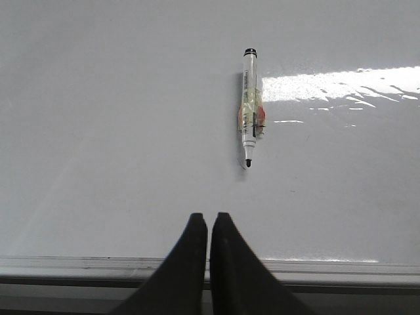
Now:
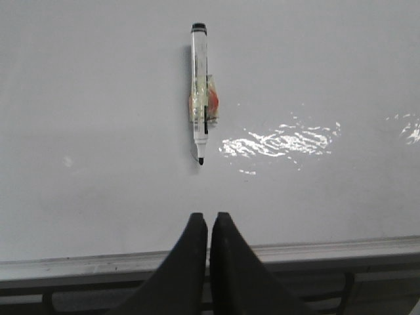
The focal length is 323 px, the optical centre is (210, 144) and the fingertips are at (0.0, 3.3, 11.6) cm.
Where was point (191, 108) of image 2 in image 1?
[241, 117]
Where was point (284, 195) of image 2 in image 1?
[334, 207]
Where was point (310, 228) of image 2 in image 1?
[363, 246]
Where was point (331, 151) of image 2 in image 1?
[382, 164]
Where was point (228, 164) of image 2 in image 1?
[275, 174]
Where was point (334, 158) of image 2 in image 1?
[386, 172]
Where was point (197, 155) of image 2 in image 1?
[245, 159]
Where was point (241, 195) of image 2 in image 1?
[287, 205]
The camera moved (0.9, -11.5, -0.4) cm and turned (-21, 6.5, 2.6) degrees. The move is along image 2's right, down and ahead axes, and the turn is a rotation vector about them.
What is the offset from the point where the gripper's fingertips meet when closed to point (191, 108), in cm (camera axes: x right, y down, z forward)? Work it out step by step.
Same point in image 1: (241, 117)
Lens distortion: small
Without the rotation = (241, 117) rotated by (21, -6.5, -2.6) degrees = (201, -12)
Parallax in y = -12 − 108 = -120 px
Pixels from centre = -12 − 144 = -156 px
Depth = (focal length × move down − pixels from centre × move ahead) / parallax = (323 × (-11.5) − (-156) × (-0.4)) / (-120) = (-3714.5 − 62.4) / (-120) = -3776.9 / (-120) = 31.5 cm
Right of the camera = (x − centre x) × depth / focal length = (191 − 210) × 31.5 / 323 = -1.9 cm
Down from the camera = (y − centre y) × depth / focal length = (108 − 144) × 31.5 / 323 = -3.5 cm
Offset = (right, down, depth) − fingertips = (-1.9, -3.5, 31.5) − (0.0, 3.3, 11.6) = (-1.9, -6.8, 19.9) cm
Between the fingers? no
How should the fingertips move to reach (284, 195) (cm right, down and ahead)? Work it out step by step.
Same point in image 1: (334, 207)
Lens distortion: small
Without the rotation = (334, 207) rotated by (21, -6.5, -2.6) degrees = (293, 82)
Parallax in y = 82 − 195 = -113 px
Pixels from centre = 82 − 144 = -62 px
Depth = (focal length × move down − pixels from centre × move ahead) / parallax = (323 × (-11.5) − (-62) × (-0.4)) / (-113) = (-3714.5 − 24.8) / (-113) = -3739.3 / (-113) = 33.1 cm
Right of the camera = (x − centre x) × depth / focal length = (284 − 210) × 33.1 / 323 = 7.6 cm
Down from the camera = (y − centre y) × depth / focal length = (195 − 144) × 33.1 / 323 = 5.2 cm
Offset = (right, down, depth) − fingertips = (7.6, 5.2, 33.1) − (0.0, 3.3, 11.6) = (7.6, 1.9, 21.5) cm
Between the fingers? no
